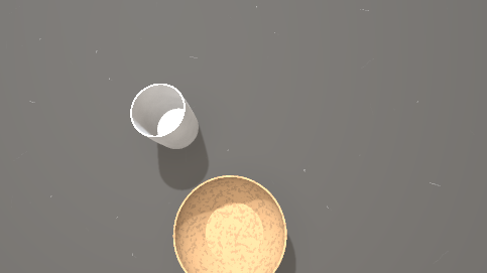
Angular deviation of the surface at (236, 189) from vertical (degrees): 37 degrees
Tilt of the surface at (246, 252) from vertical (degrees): 89 degrees
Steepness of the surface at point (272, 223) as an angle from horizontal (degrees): 53 degrees
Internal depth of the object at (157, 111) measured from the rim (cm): 5.9cm
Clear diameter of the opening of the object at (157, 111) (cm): 4.9cm
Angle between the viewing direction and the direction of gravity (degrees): 16 degrees
